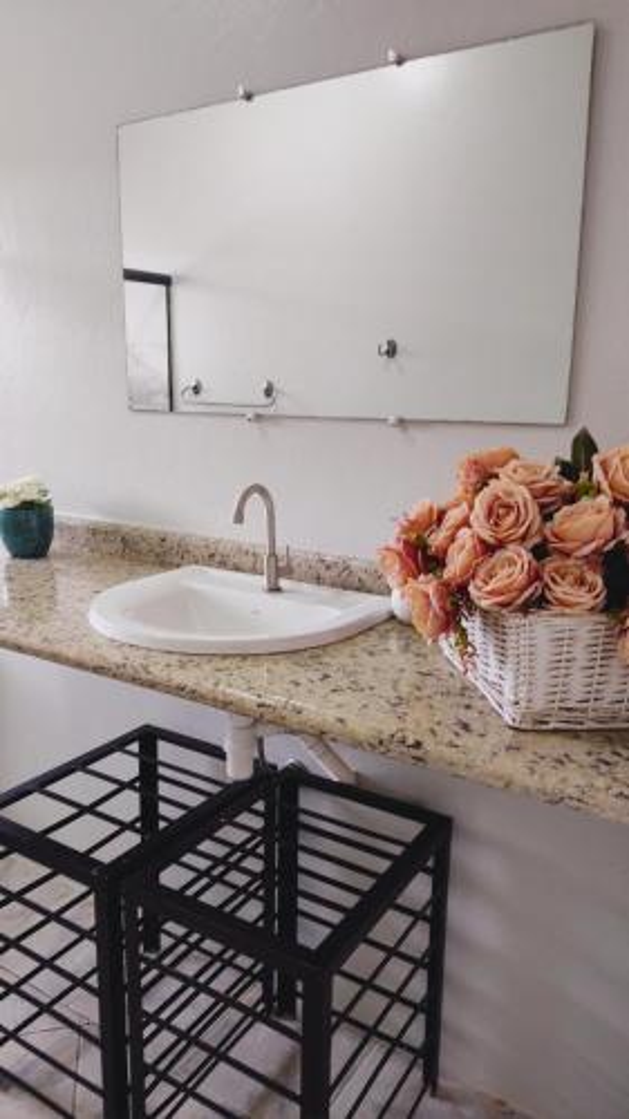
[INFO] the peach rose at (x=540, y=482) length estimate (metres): 0.09
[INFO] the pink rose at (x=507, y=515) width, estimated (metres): 0.09
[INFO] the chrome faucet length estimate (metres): 0.19
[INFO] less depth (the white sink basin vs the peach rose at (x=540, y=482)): peach rose
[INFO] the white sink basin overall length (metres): 0.51
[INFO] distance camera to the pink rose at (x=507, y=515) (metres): 1.30
